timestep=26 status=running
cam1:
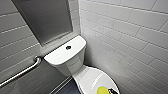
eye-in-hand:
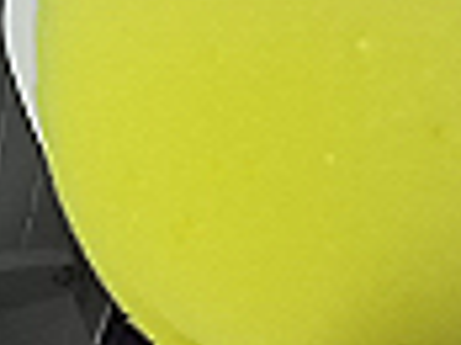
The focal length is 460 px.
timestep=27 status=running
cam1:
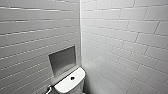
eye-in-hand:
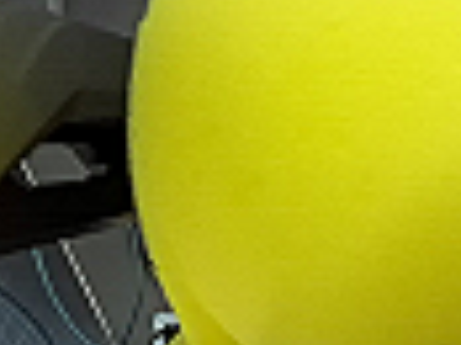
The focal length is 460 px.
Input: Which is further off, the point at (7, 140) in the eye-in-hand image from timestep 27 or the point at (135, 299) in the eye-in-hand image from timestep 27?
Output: The point at (135, 299) in the eye-in-hand image from timestep 27 lies farther out.
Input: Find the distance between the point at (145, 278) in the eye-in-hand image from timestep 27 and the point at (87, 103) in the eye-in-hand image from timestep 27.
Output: approx 35.8 cm
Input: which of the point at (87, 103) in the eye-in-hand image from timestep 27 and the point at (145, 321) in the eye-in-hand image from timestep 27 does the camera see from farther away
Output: The point at (145, 321) in the eye-in-hand image from timestep 27, I'd say.
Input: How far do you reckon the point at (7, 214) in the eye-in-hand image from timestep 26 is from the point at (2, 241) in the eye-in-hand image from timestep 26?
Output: That's roughly 6.8 cm.
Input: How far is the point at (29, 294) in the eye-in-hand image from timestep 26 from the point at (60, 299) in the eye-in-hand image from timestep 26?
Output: About 7.6 cm.
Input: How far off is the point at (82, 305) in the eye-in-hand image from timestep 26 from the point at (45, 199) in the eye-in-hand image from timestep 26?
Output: approx 33.5 cm
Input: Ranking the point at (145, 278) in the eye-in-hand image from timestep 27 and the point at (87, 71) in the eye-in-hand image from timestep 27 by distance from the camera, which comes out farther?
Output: The farther one is the point at (145, 278) in the eye-in-hand image from timestep 27.
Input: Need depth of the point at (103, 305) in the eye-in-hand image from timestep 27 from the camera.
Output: 50.7 cm or so.
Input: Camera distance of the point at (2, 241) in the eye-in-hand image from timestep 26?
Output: 88.1 cm or so.
